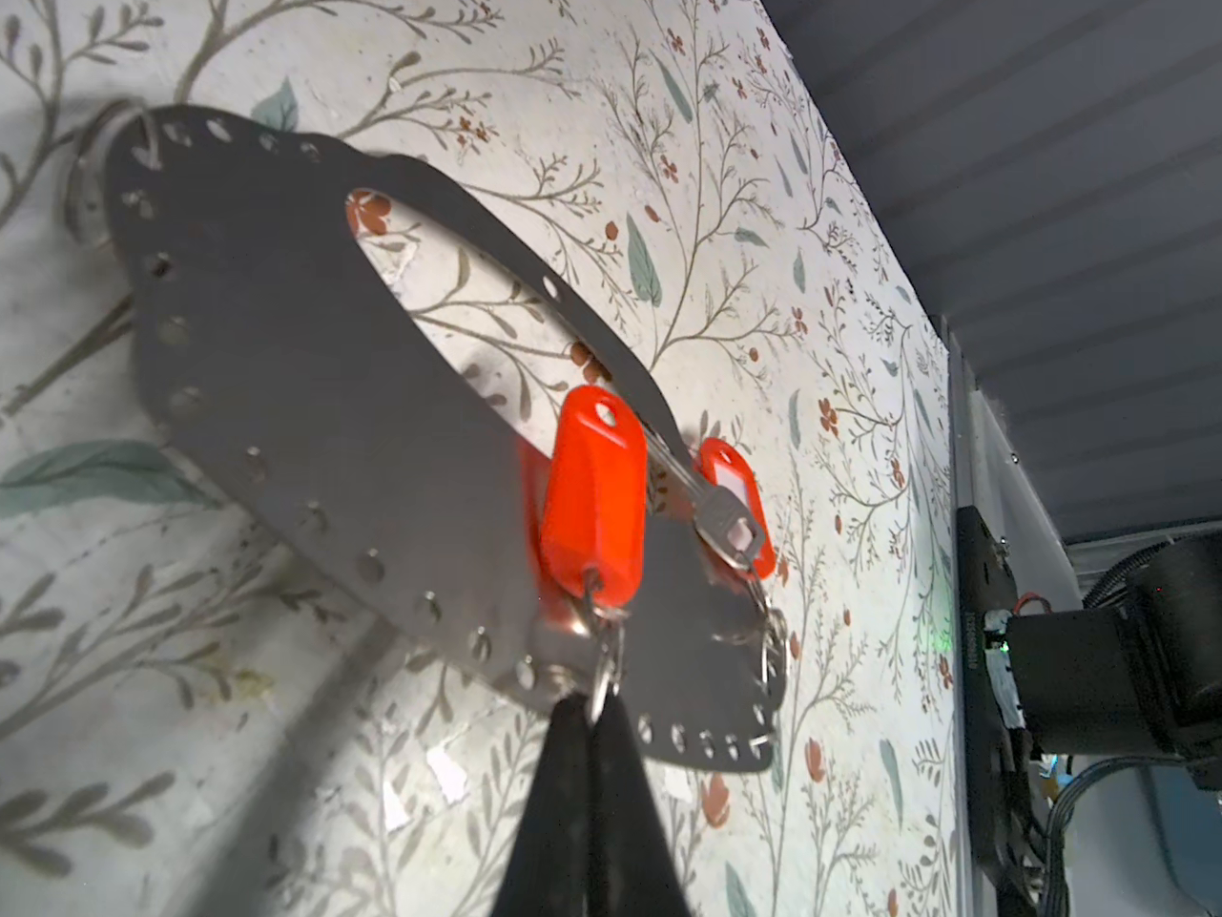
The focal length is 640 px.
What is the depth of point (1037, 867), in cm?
29.0
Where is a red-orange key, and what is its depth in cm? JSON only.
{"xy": [594, 520], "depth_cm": 11.8}
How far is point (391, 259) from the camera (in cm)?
14.7
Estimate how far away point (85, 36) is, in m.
0.11
